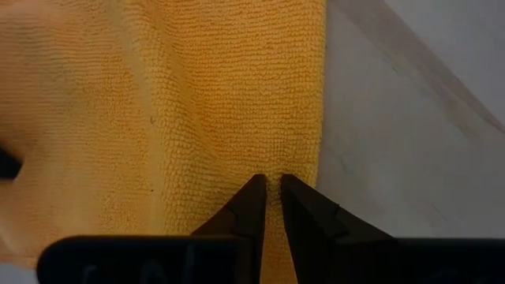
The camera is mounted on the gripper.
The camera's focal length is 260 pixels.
alignment offset from the gripper's centerline to the cloth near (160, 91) = Left by 0.049 m and up by 0.040 m
remaining stroke from fingertips to the cloth = 0.010 m
